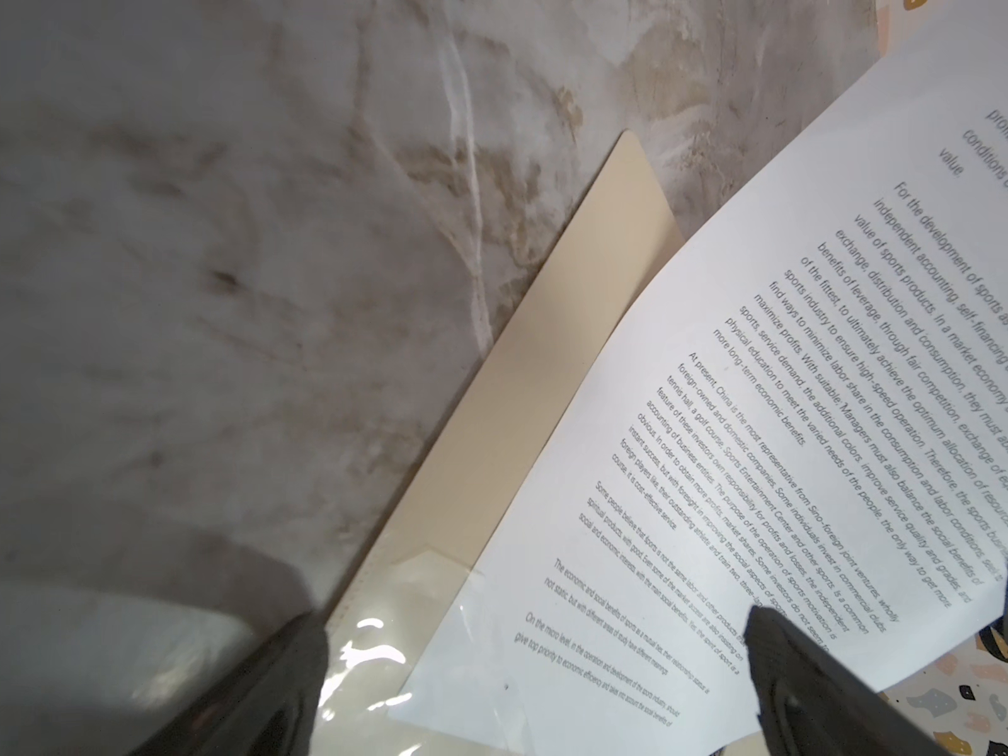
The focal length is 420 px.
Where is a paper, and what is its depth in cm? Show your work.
Pixel: (857, 411)
Endpoints: (734, 196), (977, 626)
Apparent size = √((977 − 734)² + (626 − 196)²) = 494 px
Physical size ≈ 19.0 cm
Distance = focal length × physical size / apparent size = 420 × 19.0 / 494 = 16.2 cm
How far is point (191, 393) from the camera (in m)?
0.079
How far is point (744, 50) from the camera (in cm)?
19.8
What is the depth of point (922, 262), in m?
0.143
